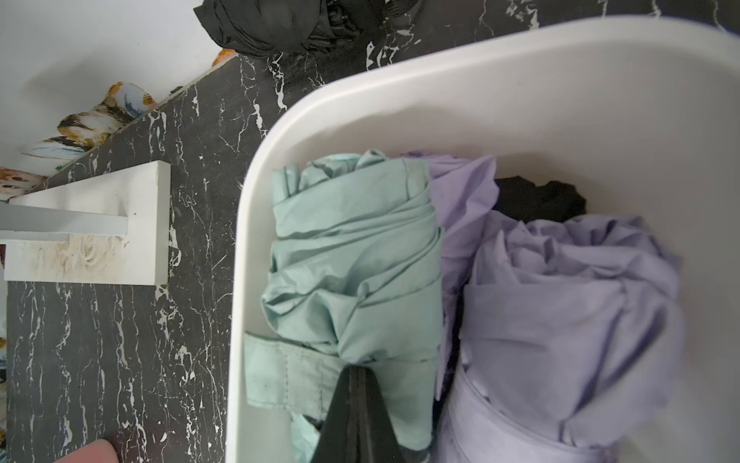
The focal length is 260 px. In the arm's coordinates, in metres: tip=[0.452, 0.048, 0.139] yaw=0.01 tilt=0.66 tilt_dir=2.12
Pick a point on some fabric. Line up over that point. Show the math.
Fabric: at (463, 190)
Where the gripper would land: (418, 315)
Error right in the image ≈ 0.038 m
Error up in the image ≈ 0.070 m
Image right, in the arm's axes = (cos(yaw), sin(yaw)) = (cos(0.01), sin(0.01)) = (1.000, 0.010)
Image up, in the arm's axes = (-sin(yaw), cos(yaw)) = (-0.010, 1.000)
Move = error right × image right + error up × image up = 0.038 × (1.000, 0.010) + 0.070 × (-0.010, 1.000) = (0.037, 0.070) m
New position = tip + move = (0.452, 0.048) + (0.037, 0.070) = (0.489, 0.118) m
Distance to move = √(0.037² + 0.070²) = 0.079 m
Lined up before moving (within 0.02 m)? 0.079 ≥ 0.02, so no
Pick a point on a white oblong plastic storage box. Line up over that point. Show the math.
White oblong plastic storage box: at (618, 76)
Where the gripper would land: (418, 315)
Error right in the image ≈ 0.079 m
Error up in the image ≈ 0.091 m
Image right, in the arm's axes = (cos(yaw), sin(yaw)) = (cos(0.01), sin(0.01)) = (1.000, 0.010)
Image up, in the arm's axes = (-sin(yaw), cos(yaw)) = (-0.010, 1.000)
Move = error right × image right + error up × image up = 0.079 × (1.000, 0.010) + 0.091 × (-0.010, 1.000) = (0.078, 0.092) m
New position = tip + move = (0.452, 0.048) + (0.078, 0.092) = (0.530, 0.140) m
Distance to move = √(0.078² + 0.092²) = 0.121 m
Lined up before moving (within 0.02 m)? 0.121 ≥ 0.02, so no
